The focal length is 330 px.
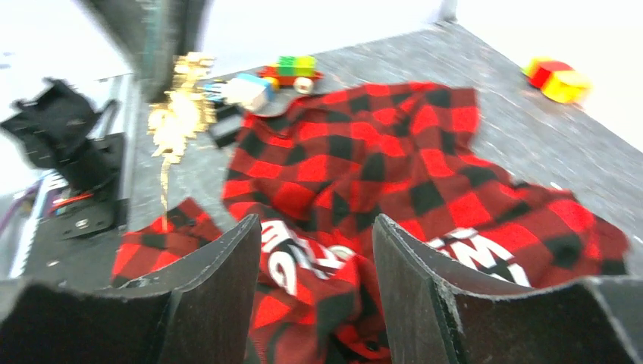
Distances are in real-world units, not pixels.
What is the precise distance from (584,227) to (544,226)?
1.47 inches

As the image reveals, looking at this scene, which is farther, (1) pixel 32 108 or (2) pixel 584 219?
(1) pixel 32 108

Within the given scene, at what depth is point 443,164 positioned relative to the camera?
40.7 centimetres

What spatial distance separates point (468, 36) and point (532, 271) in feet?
1.907

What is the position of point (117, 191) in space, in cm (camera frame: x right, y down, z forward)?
(-28.6, 1.2, 46.1)

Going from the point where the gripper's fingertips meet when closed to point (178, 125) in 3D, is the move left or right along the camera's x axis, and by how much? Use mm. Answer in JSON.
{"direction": "left", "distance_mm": 53}

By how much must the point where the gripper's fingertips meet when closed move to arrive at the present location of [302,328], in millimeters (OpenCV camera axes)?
(-10, 78, 64)

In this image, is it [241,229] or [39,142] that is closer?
[241,229]

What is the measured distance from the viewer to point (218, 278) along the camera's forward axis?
0.280 ft

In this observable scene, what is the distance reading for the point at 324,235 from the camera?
0.374 meters

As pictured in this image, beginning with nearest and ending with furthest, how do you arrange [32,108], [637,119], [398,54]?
[32,108] < [637,119] < [398,54]

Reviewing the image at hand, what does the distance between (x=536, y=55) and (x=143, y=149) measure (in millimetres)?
713

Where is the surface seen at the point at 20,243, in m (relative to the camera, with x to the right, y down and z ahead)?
(-0.386, 0.078, 0.418)

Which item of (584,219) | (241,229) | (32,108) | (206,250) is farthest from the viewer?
(32,108)

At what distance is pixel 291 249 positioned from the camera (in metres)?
0.248

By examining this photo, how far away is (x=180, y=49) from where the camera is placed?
0.131 meters

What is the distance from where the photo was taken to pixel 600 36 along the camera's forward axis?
49.3 cm

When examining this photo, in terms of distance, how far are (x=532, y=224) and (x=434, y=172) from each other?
0.388ft

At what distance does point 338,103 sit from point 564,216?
1.184ft

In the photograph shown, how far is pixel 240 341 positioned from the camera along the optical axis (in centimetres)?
10.9

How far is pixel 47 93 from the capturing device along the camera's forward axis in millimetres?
369

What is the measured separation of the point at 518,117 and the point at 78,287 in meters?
0.649

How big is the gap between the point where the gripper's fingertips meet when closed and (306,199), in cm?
25.5

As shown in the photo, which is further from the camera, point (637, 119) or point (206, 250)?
point (637, 119)

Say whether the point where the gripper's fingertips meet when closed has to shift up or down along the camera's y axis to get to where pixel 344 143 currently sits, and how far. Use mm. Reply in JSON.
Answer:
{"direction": "up", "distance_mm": 72}

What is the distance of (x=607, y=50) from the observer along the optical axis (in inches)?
19.24

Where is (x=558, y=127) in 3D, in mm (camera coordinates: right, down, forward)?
(366, -86, 498)
